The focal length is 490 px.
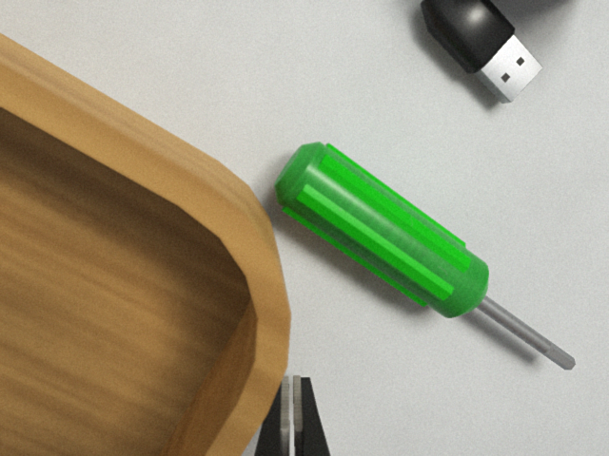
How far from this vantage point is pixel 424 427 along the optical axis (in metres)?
0.147

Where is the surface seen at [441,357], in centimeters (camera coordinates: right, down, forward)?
(4.0, 3.8, 14.3)

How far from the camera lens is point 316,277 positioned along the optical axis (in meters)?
0.134

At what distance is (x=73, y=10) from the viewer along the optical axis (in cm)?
11.5

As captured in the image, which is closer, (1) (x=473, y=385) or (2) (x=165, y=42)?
(2) (x=165, y=42)

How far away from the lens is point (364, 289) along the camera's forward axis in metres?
0.136

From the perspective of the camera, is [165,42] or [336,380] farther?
[336,380]

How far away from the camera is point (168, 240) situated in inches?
4.92

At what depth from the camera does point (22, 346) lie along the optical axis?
126mm

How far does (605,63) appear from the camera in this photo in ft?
0.429

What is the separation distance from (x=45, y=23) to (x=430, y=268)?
109mm

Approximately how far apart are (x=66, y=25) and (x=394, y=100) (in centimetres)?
8.2

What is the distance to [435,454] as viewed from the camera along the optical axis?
14.9cm

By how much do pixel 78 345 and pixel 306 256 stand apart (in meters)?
0.065

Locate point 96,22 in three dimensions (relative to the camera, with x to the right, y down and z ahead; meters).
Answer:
(-0.050, -0.049, 0.116)
